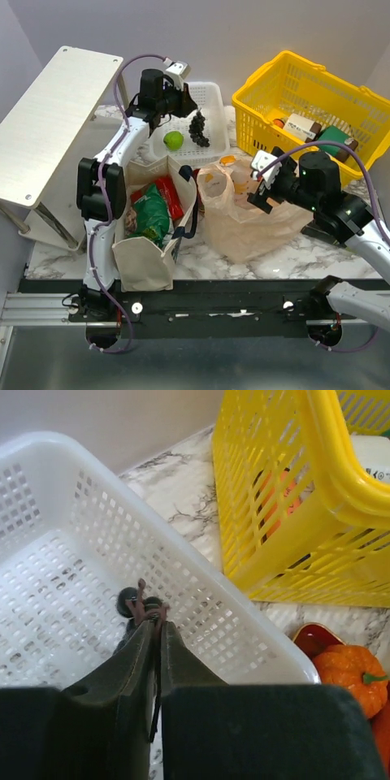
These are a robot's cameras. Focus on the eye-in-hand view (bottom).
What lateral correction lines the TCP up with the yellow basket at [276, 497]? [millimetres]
88 mm right
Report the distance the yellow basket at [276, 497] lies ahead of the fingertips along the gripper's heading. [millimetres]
134 mm
